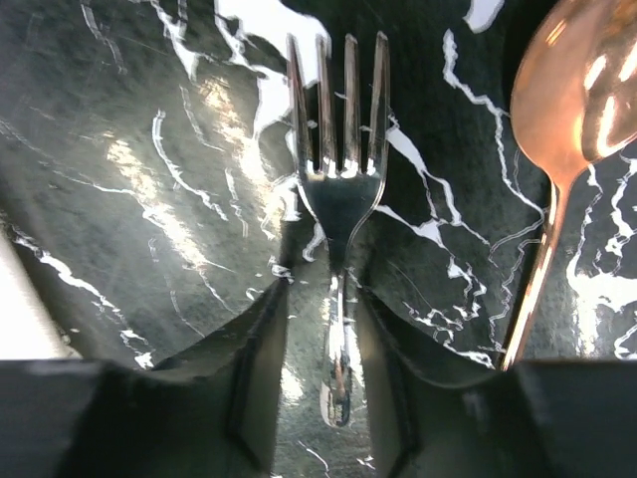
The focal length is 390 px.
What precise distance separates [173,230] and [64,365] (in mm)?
113

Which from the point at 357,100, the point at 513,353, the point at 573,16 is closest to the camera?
the point at 573,16

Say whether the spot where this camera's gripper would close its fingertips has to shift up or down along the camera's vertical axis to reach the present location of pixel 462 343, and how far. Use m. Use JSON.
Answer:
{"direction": "down", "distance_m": 0.022}

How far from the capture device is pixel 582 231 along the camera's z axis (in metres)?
0.124

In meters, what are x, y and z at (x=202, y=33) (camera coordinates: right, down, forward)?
(-0.031, -0.055, 0.101)

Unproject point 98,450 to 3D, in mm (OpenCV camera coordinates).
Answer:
(-18, 17, 32)

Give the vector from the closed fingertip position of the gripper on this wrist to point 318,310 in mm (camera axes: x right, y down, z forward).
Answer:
(0, 8, 10)

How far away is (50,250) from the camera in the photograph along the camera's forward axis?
0.506 ft

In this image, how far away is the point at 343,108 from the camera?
0.356 feet

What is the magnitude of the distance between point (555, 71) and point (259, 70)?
0.073 meters

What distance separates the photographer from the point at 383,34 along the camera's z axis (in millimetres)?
97

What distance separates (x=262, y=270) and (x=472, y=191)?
0.261 ft

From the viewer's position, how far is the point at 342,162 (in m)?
0.118

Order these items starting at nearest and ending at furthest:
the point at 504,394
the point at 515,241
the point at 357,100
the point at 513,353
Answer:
the point at 504,394, the point at 357,100, the point at 515,241, the point at 513,353

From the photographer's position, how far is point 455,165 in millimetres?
116

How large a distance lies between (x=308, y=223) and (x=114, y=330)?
4.51 inches

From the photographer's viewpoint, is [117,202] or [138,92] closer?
[138,92]

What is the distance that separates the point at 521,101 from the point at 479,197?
0.032 meters

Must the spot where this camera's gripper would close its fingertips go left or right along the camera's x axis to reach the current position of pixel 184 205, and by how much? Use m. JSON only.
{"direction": "left", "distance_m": 0.046}

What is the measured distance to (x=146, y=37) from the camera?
0.337 ft

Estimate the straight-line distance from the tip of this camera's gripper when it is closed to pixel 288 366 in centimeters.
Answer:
5.5

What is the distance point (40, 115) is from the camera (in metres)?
0.119

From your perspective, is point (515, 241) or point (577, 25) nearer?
point (577, 25)

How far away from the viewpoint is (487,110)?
0.105m

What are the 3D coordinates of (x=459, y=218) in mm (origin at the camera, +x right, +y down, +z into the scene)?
(44, -8, 126)

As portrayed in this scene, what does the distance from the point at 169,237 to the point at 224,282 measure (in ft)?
0.089

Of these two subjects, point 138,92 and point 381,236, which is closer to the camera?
point 138,92
